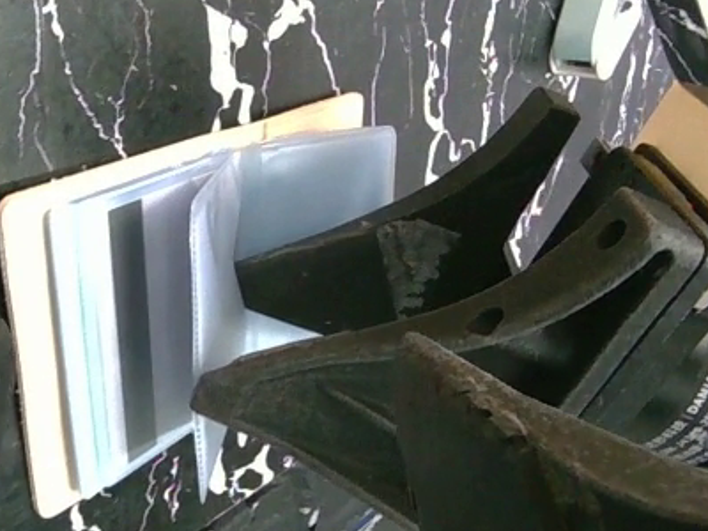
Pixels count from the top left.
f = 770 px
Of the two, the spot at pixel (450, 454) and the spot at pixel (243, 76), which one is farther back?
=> The spot at pixel (243, 76).
